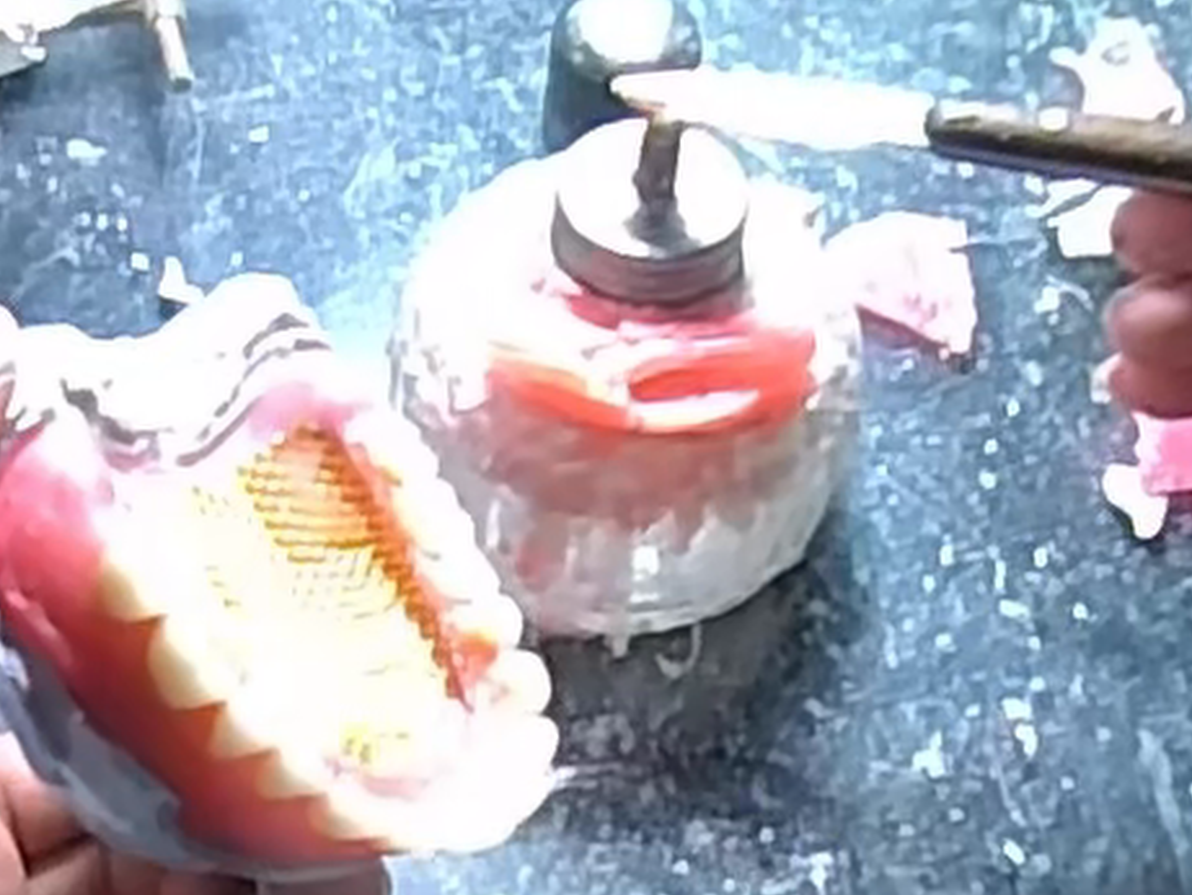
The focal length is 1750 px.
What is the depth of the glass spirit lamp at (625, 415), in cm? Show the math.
Endpoints: (621, 118), (621, 646)
Real size ~ 8.3 cm
Apparent size = 646 - 118 = 528 px
Distance = focal length * real size / apparent size = 1750 * 8.3 / 528 = 27.5 cm
